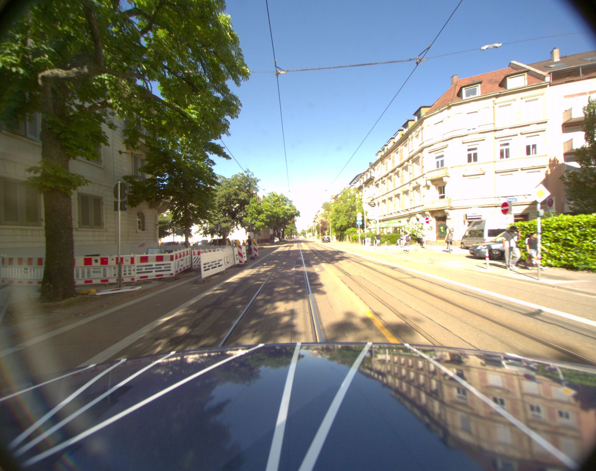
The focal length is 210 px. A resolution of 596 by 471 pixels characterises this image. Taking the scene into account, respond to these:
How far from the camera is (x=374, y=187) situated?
42.7 m

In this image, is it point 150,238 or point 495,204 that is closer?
point 150,238

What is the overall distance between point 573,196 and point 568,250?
15.0 meters

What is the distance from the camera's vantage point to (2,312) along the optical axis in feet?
16.5

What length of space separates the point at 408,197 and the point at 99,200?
3286 centimetres

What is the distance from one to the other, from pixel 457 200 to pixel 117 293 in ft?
94.2

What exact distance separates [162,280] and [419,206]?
29.0m

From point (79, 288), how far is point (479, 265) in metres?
17.1

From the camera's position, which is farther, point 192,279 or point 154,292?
point 192,279

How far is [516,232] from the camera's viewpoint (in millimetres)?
9401

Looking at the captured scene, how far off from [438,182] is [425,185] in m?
1.48

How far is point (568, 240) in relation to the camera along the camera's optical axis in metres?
7.52

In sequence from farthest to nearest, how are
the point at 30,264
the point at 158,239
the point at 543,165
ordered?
the point at 543,165 → the point at 158,239 → the point at 30,264

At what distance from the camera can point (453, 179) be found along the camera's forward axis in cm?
2299

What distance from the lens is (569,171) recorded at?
64.8 feet

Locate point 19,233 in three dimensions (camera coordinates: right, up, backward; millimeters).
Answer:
(-10214, 149, -7636)

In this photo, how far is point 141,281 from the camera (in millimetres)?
7796

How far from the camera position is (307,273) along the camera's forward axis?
9.63 metres

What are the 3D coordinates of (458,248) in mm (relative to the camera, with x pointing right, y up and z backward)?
(17014, -1192, -22384)

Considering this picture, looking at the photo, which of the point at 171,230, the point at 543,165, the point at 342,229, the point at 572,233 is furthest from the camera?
the point at 342,229

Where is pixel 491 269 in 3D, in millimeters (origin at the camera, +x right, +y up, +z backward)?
(8678, -1445, -9429)

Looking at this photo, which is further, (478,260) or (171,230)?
(171,230)

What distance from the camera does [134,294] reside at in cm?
675
